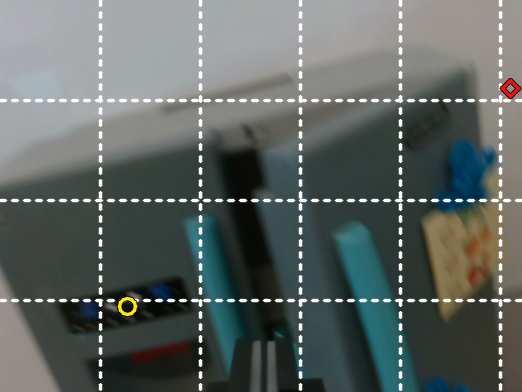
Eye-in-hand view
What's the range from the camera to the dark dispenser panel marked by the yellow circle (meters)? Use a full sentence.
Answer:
In camera coordinates, the dark dispenser panel marked by the yellow circle has a depth of 0.317 m.
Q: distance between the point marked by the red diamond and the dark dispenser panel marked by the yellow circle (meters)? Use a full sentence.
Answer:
The distance separating the point marked by the red diamond and the dark dispenser panel marked by the yellow circle is roughly 0.417 m.
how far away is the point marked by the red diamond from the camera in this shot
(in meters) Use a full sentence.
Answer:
The estimated depth of the point marked by the red diamond from the camera is 0.499 m.
